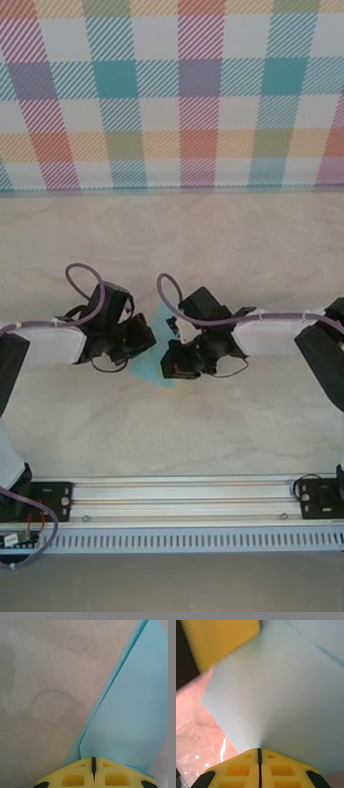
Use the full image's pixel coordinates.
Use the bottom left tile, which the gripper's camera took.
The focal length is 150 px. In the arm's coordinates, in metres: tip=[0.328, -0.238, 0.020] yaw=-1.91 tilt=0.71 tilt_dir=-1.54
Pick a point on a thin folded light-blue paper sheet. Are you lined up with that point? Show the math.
Thin folded light-blue paper sheet: pixel (143, 702)
Where the gripper would land if it went straight down: (91, 763)
Gap right in the image ≈ 0.051 m
Gap up in the image ≈ 0.035 m
Image right, in the arm's axes = (cos(yaw), sin(yaw)) = (cos(-1.91), sin(-1.91)) = (-0.333, -0.943)
Image up, in the arm's axes = (-sin(yaw), cos(yaw)) = (0.943, -0.333)
Move = gap right × image right + gap up × image up = 0.051 × (-0.333, -0.943) + 0.035 × (0.943, -0.333) = (0.016, -0.060) m
Target = tip + move = (0.328, -0.238) + (0.016, -0.060) = (0.344, -0.298) m
Distance to move = √(0.016² + (-0.060)²) = 0.062 m
Lined up (within 0.02 m)? 0.062 ≥ 0.02, so no
